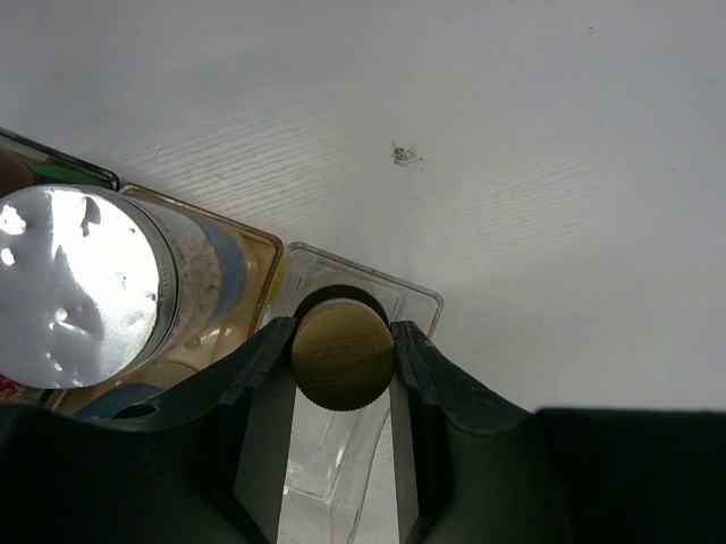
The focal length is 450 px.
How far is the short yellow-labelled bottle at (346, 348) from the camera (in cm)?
11.9
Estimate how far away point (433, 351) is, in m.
0.11
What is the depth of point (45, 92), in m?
0.26
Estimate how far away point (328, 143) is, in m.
0.27
